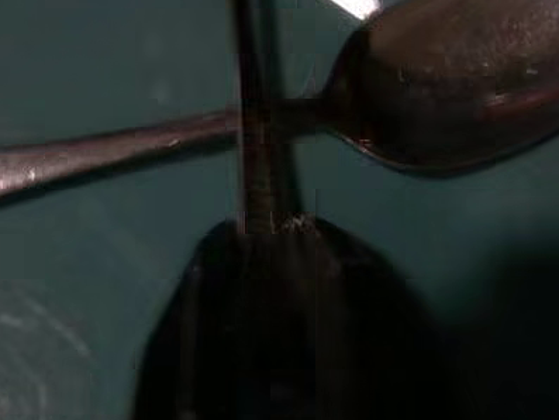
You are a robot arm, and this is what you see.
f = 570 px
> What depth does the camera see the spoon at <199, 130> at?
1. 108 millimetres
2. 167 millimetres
1
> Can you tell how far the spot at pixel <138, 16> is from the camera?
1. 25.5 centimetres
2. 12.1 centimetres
2
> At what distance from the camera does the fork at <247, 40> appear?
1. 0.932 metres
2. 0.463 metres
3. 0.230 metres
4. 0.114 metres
4
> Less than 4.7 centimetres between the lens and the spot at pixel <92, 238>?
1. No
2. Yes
1
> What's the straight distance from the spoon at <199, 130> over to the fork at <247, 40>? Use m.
0.022 metres
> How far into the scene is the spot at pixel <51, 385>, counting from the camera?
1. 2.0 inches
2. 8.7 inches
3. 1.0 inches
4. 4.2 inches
4
